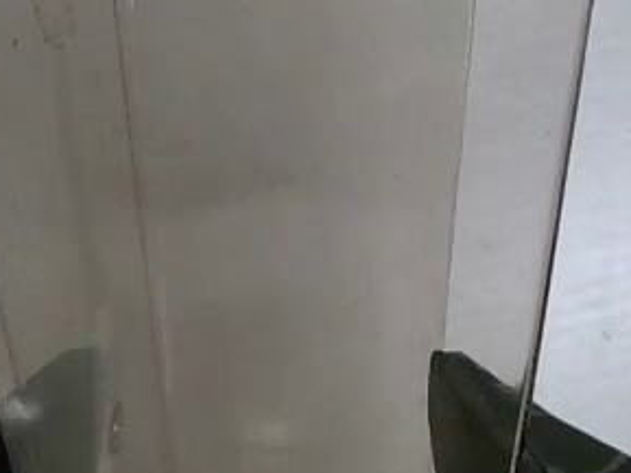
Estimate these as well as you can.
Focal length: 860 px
- Tell me the distance from the viewpoint to the spot at pixel (x=575, y=116). (in centimetres)
= 19.4
- Give me the depth of the spot at pixel (x=289, y=275). (in centimetres)
= 19.3
- distance from the spot at pixel (x=289, y=275) to the spot at pixel (x=77, y=140) in centimetres?
= 5.5
- Length of the straight line joining the spot at pixel (x=219, y=134) and the spot at pixel (x=575, y=116) in centimetres?
= 8.0
- I want to know how far the spot at pixel (x=164, y=3) is from the camera. (in centimetres)
= 16.5
- What's the range from the camera to the spot at pixel (x=77, y=140) in centimetres?
= 16.9
